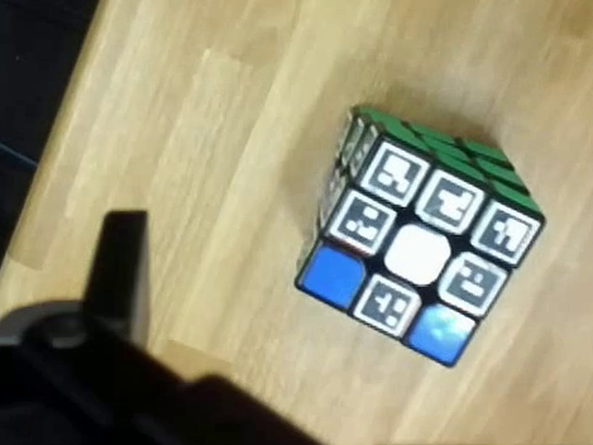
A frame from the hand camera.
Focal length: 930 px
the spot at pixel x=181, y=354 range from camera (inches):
14
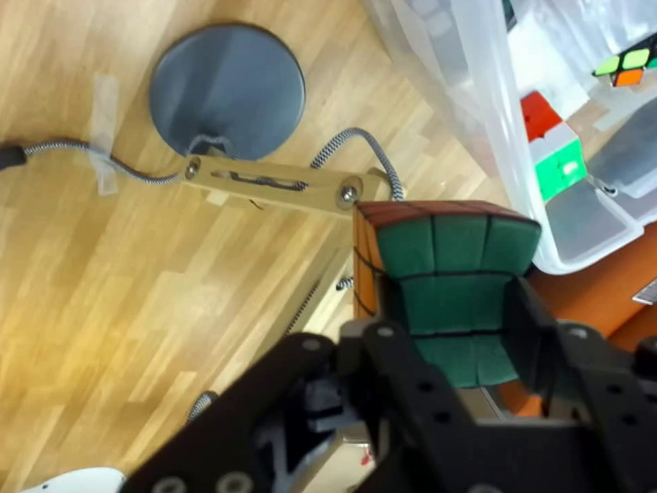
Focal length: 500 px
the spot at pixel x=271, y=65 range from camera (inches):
19
